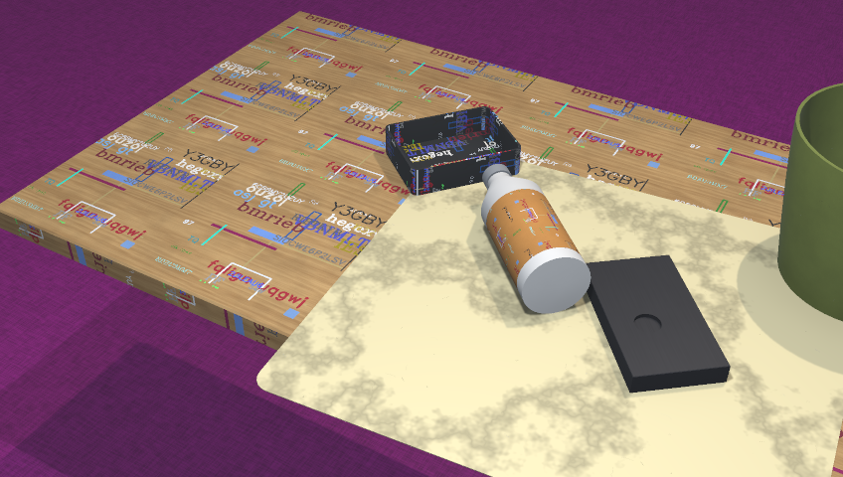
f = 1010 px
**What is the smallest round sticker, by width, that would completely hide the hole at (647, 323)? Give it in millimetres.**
25

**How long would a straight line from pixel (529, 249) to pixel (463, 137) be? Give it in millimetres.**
298

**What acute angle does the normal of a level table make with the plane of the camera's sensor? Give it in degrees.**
38

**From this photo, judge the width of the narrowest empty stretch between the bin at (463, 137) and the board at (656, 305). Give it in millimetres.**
188

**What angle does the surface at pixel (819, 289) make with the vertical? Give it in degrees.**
8

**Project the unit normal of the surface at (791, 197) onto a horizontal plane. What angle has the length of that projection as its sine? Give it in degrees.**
84

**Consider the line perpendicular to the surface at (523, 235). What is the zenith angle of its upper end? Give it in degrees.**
33

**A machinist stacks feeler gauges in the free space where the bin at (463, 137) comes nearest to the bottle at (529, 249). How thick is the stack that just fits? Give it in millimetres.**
37

